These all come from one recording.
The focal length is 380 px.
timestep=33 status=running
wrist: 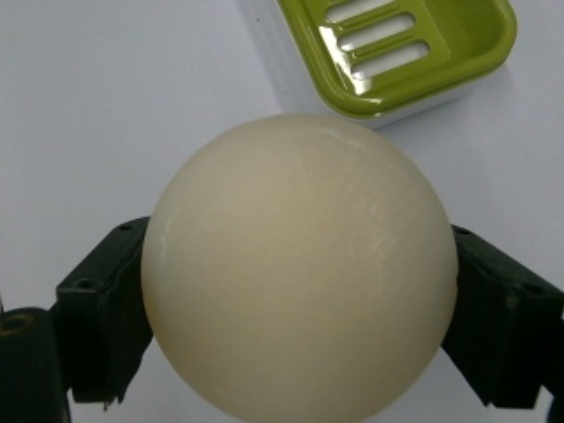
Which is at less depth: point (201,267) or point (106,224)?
Point (201,267)

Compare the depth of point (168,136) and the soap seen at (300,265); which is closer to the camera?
The soap seen at (300,265)

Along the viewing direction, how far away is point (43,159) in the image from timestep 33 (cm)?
About 19.7 cm

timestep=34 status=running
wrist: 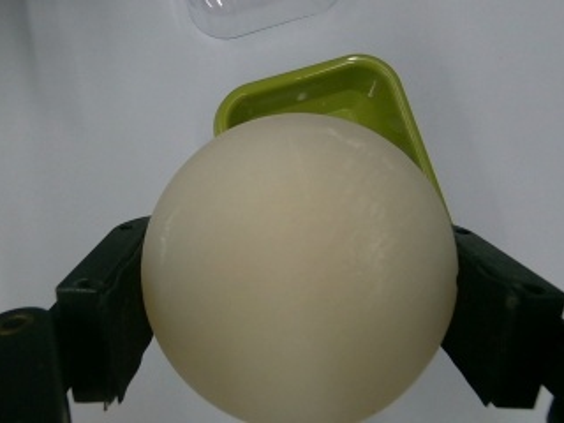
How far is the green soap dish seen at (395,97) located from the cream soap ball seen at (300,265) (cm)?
About 14.4 cm

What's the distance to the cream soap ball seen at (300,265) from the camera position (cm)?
About 7.0 cm

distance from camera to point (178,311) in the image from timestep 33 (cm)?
About 7.4 cm

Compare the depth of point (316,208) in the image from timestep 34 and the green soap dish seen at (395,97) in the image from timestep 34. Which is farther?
The green soap dish seen at (395,97) in the image from timestep 34

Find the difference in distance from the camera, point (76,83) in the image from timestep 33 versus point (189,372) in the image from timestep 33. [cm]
About 12.8 cm

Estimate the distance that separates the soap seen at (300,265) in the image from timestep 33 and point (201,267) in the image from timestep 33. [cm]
About 1.9 cm

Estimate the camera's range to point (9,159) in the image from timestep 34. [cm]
About 21.0 cm

